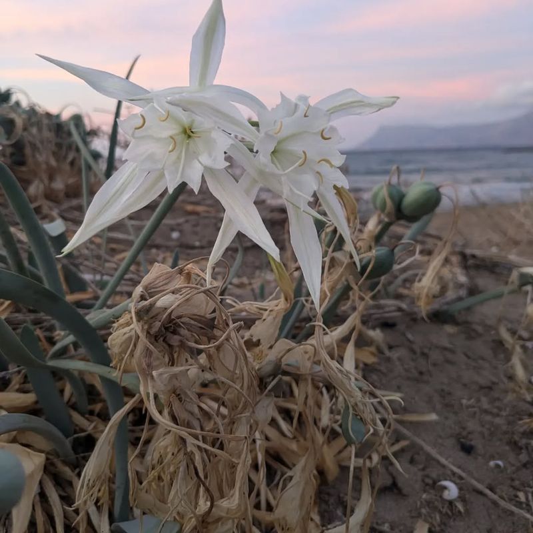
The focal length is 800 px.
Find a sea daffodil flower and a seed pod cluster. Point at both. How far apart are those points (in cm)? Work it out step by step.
Sea daffodil flower: pixel (302, 171), depth ≈ 41.1 cm
Seed pod cluster: pixel (406, 200), depth ≈ 57.0 cm
Difference in the image plane ≈ 8.2 cm
Depth difference = 57.0 - 41.1 = 15.9 cm
Straight-line distance = √(difference in the image plane² + depth difference²) = √(8.2² + 15.9²) = 17.9 cm
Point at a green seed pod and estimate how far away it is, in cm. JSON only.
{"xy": [420, 200], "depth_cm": 56.2}
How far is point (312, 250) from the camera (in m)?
0.42
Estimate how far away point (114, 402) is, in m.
0.50
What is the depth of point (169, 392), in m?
0.43
